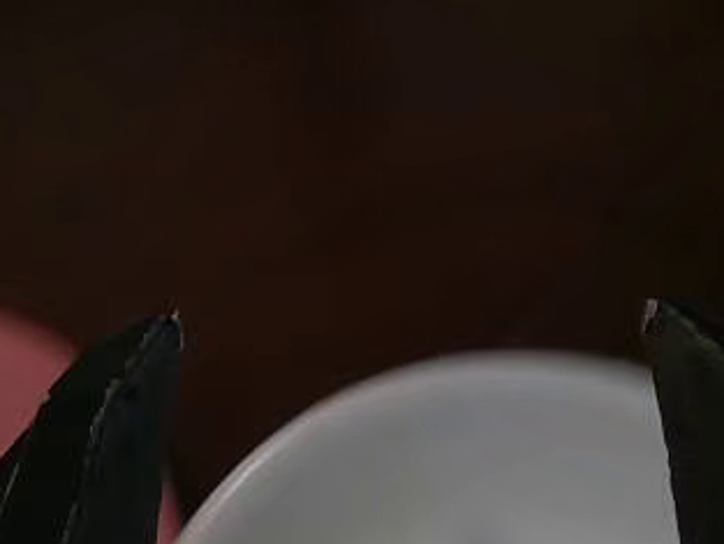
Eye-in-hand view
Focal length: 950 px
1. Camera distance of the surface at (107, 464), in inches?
approx. 3.2 in
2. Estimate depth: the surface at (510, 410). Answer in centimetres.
approx. 22.0 cm
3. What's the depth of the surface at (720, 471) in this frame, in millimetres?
approx. 91 mm
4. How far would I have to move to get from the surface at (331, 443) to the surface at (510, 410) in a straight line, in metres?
approx. 0.042 m
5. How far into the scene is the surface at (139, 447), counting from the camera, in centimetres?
approx. 9.2 cm
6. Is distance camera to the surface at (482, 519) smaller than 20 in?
yep
